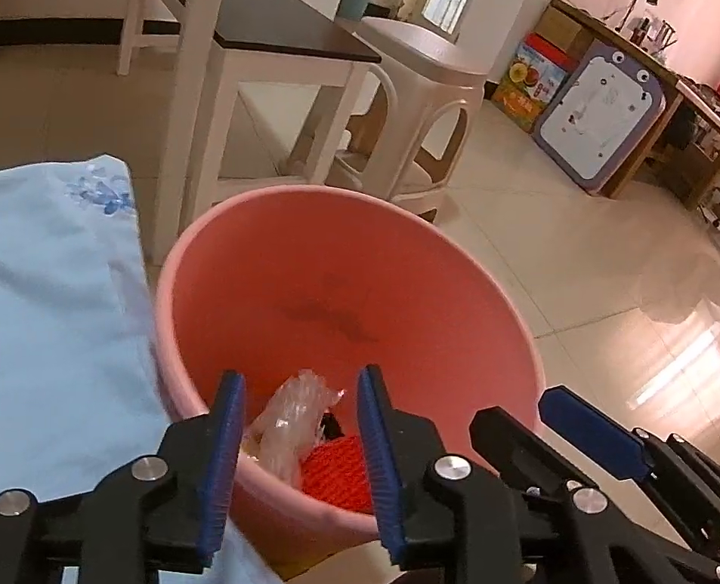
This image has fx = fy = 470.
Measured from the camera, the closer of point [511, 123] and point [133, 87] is point [133, 87].
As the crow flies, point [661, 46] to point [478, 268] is 3.43 meters.
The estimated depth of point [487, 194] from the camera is 1.61 meters.
